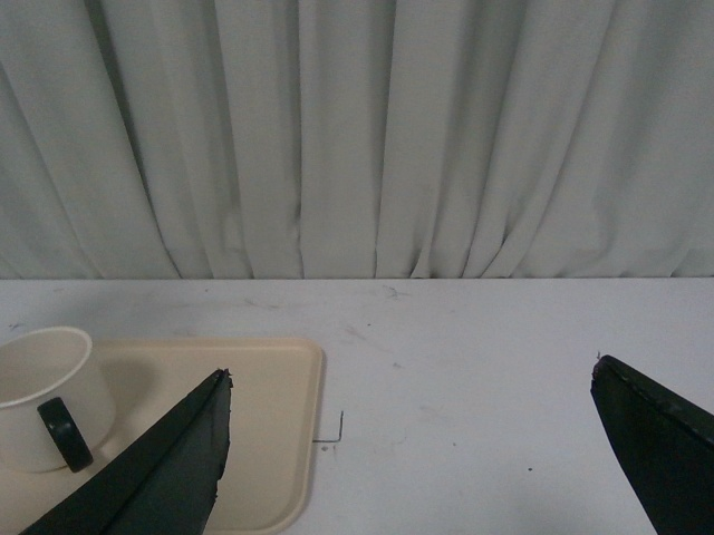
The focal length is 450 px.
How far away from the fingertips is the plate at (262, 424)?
34.8 cm

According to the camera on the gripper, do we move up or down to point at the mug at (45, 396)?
Down

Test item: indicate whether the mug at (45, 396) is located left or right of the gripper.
Left

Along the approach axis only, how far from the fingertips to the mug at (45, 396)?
15.6 cm

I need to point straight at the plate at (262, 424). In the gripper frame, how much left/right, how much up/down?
Left: 9.7 cm; down: 26.0 cm

